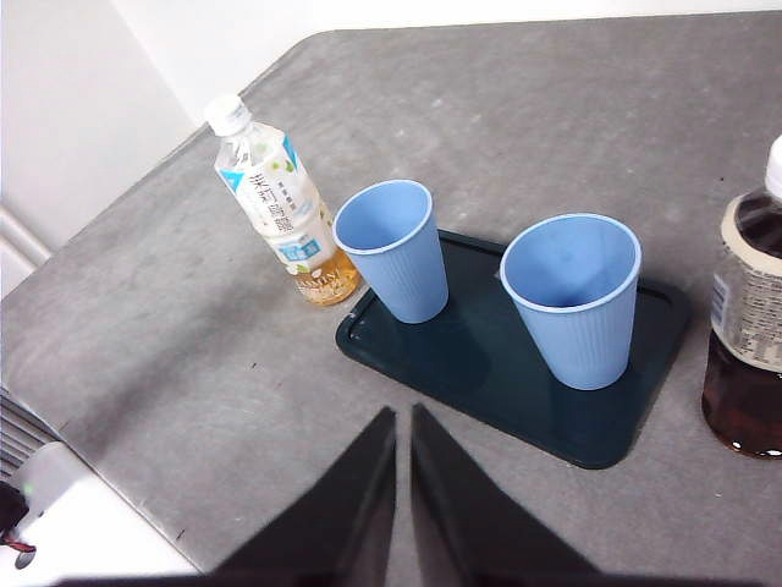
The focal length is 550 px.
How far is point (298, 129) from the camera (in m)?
0.80
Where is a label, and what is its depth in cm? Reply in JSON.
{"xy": [748, 275], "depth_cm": 23.6}
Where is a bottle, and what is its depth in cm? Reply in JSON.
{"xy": [259, 165], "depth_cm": 42.3}
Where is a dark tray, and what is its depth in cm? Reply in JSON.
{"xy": [473, 357], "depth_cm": 44.4}
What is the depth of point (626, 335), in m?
0.36
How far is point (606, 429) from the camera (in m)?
0.37
